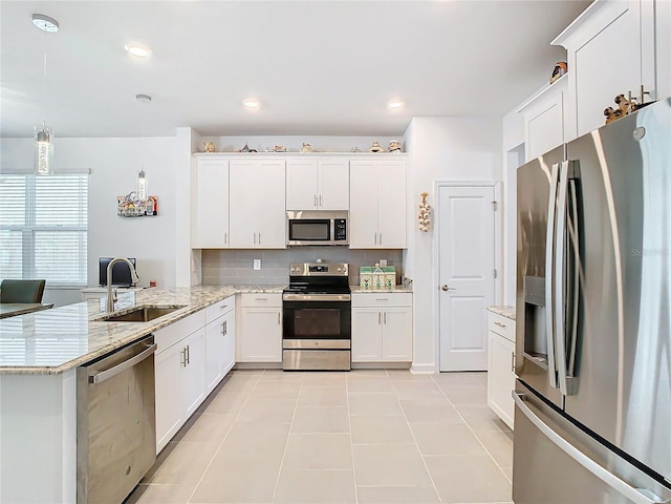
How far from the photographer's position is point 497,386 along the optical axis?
2674mm

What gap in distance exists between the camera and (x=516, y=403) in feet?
5.80

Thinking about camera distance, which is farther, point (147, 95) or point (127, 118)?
point (127, 118)

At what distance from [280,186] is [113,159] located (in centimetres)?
224

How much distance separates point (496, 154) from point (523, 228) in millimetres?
2565

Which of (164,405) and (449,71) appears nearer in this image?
(164,405)

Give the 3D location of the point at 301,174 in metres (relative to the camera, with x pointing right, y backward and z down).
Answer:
(-0.40, -4.20, -0.90)

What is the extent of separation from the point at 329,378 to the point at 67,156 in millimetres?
4264

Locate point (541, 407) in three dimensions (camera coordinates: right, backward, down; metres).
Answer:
(0.88, -1.54, 0.67)

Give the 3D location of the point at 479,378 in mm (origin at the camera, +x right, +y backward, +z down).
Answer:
(1487, -3713, 1303)

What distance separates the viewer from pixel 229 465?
86.5 inches

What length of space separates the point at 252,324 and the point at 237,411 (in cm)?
114

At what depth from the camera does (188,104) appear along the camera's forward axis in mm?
3494

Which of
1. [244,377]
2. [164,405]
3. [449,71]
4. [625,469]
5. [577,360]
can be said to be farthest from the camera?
[244,377]

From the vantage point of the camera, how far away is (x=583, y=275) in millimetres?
1234

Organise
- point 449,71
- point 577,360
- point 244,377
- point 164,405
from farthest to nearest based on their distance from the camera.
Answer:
1. point 244,377
2. point 449,71
3. point 164,405
4. point 577,360

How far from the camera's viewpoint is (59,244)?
4.62 meters

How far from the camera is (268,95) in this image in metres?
3.26

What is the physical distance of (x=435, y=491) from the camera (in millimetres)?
1961

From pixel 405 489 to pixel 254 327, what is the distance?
7.94ft

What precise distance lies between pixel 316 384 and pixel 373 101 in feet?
9.17

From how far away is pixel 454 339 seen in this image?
3865mm
